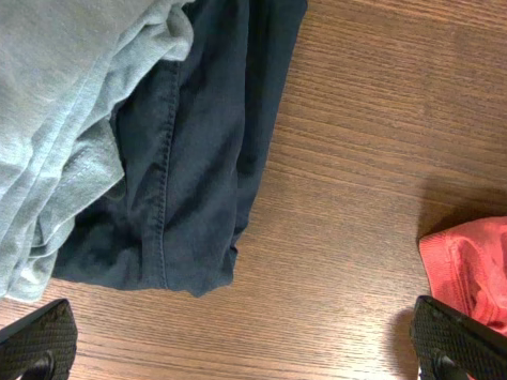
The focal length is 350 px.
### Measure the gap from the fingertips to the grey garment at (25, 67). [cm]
About 11.1 cm from the grey garment at (25, 67).

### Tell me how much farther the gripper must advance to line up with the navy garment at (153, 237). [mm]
83 mm ahead.

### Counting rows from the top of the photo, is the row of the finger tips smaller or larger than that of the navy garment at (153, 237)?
The row number is larger for the finger tips.

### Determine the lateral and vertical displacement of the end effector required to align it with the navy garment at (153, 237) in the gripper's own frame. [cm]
It's 4.8 cm to the left and 2.8 cm down in the gripper's frame.

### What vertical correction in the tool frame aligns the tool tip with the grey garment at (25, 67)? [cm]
For the arm to point straight at the grey garment at (25, 67), its up/down shift in the end effector's frame is 5.9 cm up.

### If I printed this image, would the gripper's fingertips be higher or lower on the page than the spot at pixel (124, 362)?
The gripper's fingertips are higher in the image.

